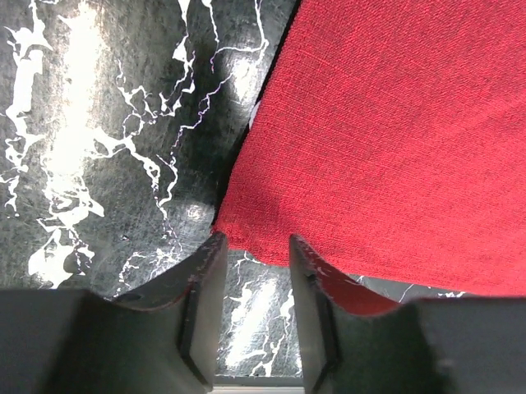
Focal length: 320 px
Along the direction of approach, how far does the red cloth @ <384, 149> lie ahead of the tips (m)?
Estimated 0.051 meters.

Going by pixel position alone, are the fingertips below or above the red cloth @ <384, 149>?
In the picture, the fingertips are below the red cloth @ <384, 149>.

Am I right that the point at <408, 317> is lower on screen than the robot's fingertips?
Yes.

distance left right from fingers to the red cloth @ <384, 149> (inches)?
Looks like 2.6 inches to the right.

